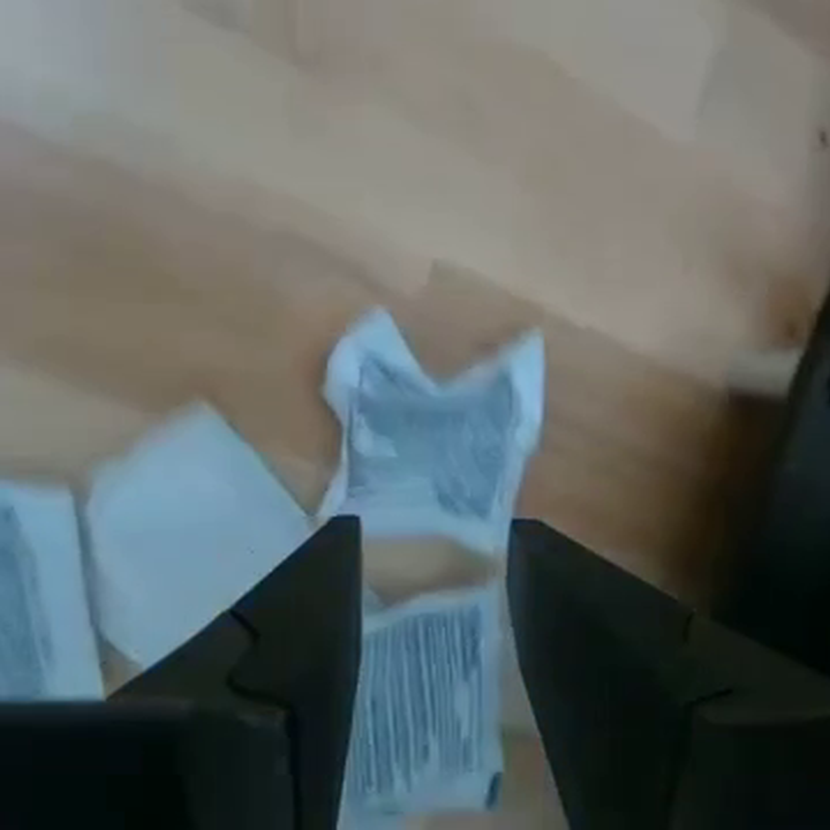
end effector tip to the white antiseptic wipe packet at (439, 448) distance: 32 millimetres
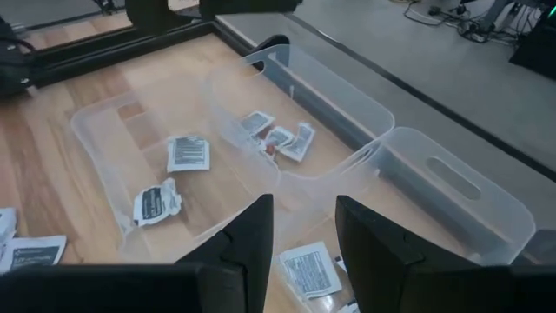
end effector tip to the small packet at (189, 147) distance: 274 millimetres
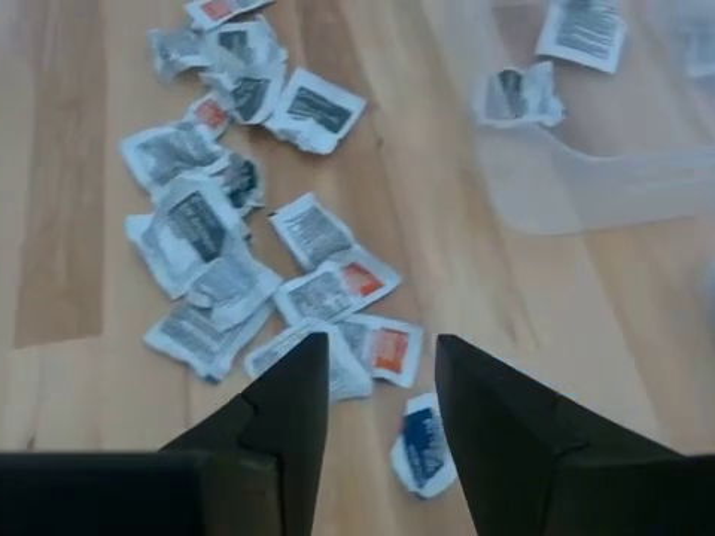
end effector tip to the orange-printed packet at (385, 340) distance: 133 millimetres
